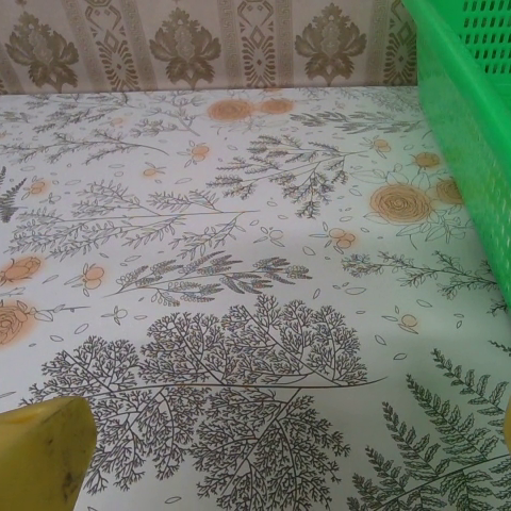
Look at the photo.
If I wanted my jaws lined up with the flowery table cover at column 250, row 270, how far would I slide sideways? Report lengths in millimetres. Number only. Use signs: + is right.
-25
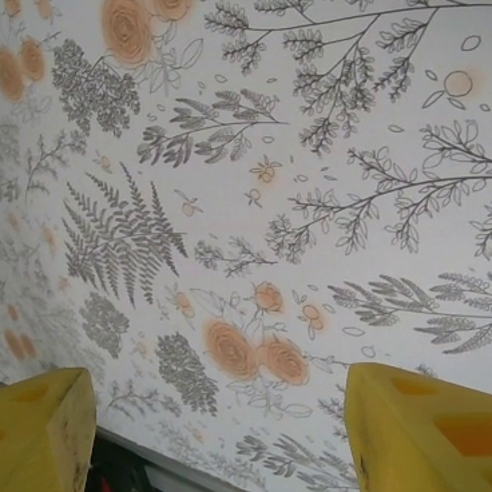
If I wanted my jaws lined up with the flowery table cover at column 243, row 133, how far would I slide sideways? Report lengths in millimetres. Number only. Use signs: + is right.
14
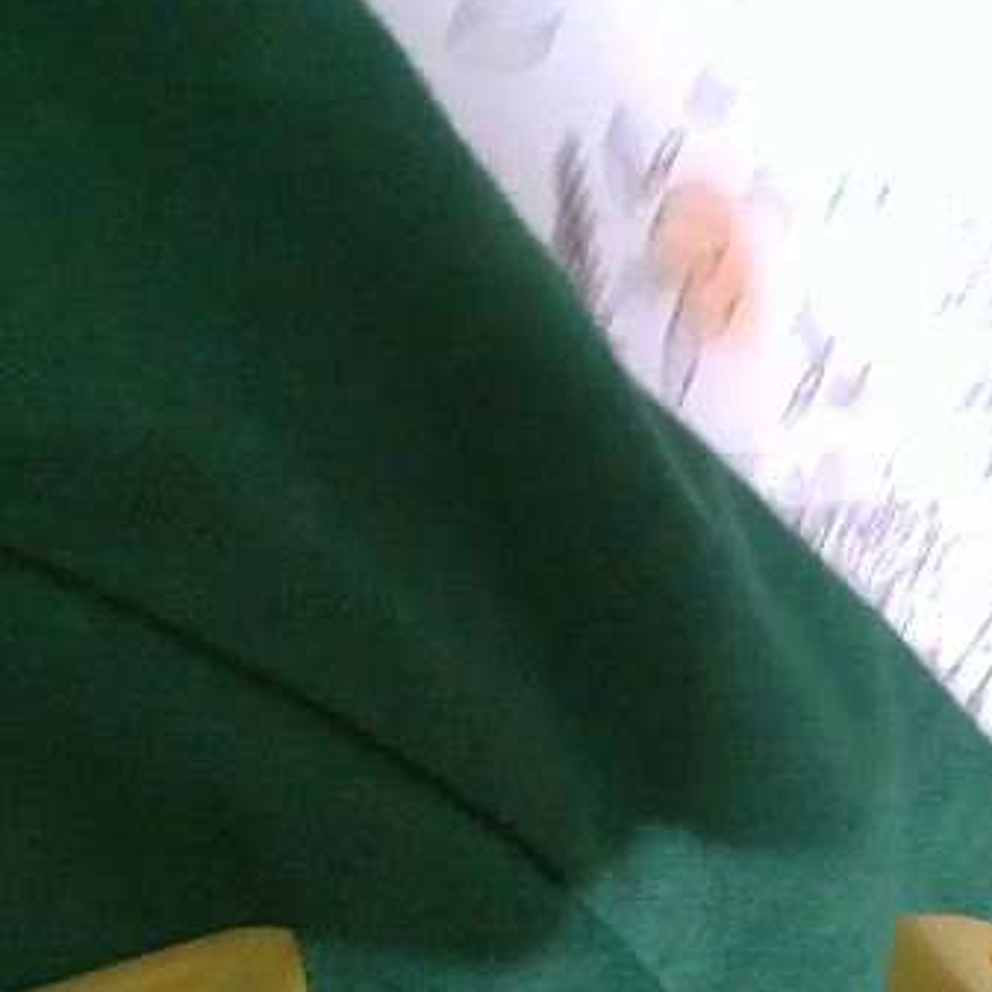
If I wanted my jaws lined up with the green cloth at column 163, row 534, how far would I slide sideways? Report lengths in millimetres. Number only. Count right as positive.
-33
